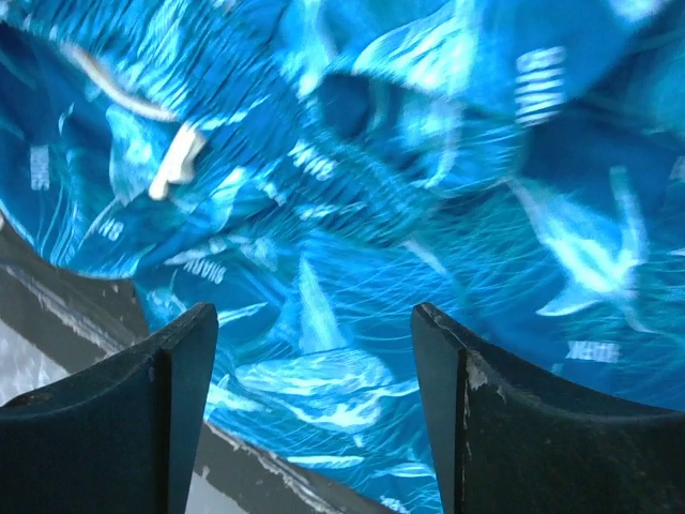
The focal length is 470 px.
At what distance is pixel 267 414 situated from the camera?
25.2 centimetres

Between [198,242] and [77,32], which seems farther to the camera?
[198,242]

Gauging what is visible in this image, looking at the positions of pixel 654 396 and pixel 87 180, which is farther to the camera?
pixel 87 180

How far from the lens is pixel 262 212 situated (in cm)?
20.9

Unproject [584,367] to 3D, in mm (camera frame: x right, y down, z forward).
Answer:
(98, 45, 193)

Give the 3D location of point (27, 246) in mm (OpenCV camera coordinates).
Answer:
(-222, -7, 313)

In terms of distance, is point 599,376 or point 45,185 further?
point 45,185

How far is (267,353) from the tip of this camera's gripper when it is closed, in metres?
0.088

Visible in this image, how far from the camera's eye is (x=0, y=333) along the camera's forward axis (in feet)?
1.127

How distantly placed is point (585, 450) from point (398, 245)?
5.65 inches

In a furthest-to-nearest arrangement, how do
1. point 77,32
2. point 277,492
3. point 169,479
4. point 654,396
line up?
point 277,492 → point 654,396 → point 77,32 → point 169,479

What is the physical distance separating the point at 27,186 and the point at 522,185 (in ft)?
0.729

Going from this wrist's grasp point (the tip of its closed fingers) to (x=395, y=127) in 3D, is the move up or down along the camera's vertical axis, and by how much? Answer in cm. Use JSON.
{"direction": "up", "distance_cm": 6.1}

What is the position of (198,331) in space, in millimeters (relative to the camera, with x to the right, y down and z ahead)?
(-38, 20, 121)

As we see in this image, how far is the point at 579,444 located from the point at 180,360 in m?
0.082

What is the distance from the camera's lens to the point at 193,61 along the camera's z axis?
0.555ft

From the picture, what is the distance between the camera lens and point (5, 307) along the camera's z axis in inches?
13.15

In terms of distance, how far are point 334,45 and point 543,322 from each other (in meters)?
0.133

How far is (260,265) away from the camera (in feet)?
0.745

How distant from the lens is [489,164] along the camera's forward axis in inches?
6.16

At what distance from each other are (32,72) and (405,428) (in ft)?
0.846

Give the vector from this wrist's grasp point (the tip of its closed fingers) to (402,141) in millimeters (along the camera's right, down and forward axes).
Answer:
(29, -56, 9)

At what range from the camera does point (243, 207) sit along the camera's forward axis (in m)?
0.206

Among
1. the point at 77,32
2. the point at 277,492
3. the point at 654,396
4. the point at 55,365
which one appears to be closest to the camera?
the point at 77,32

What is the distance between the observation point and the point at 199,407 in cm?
12.4

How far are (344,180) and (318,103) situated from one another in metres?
0.028

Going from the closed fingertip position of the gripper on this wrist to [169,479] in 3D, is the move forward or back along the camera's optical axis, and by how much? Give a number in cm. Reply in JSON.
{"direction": "back", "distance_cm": 5.1}
